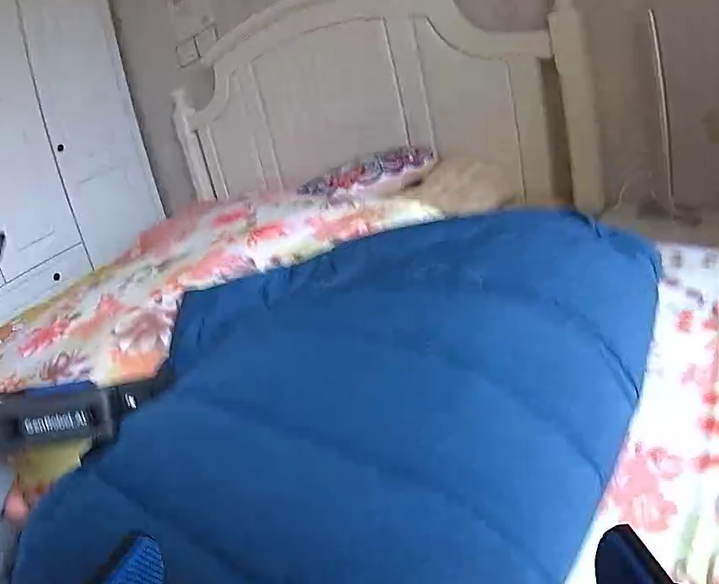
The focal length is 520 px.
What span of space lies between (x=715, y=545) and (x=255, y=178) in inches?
71.51

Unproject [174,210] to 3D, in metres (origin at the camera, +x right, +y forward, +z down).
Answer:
(-0.862, 2.322, -0.408)

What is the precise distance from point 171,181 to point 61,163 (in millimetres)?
535

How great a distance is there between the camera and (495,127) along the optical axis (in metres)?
1.224

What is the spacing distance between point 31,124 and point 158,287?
193.8 centimetres

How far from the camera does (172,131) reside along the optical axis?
2.098 metres

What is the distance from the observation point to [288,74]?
1.534m

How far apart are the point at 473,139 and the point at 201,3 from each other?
118.8cm

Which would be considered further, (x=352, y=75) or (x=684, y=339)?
(x=352, y=75)

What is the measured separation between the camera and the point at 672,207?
1.047 m

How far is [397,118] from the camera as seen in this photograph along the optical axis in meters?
1.382

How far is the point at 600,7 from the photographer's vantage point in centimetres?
96.0

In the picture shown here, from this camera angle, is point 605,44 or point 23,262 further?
point 23,262

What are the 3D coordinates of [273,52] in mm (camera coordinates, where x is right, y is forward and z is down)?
(-273, 1522, -776)

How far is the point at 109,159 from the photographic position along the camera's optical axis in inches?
86.97

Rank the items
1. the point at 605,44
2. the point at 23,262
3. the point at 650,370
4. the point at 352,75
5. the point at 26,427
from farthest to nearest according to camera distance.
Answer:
1. the point at 23,262
2. the point at 352,75
3. the point at 605,44
4. the point at 650,370
5. the point at 26,427

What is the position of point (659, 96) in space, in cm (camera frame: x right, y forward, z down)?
(65.2, 96.9, -47.4)

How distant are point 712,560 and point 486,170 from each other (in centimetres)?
116.7

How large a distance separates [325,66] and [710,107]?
3.392ft

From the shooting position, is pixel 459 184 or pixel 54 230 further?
pixel 54 230

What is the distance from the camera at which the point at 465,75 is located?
120.9cm

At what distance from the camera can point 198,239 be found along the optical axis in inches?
30.30

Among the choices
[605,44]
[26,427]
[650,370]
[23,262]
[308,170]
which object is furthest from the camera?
[23,262]
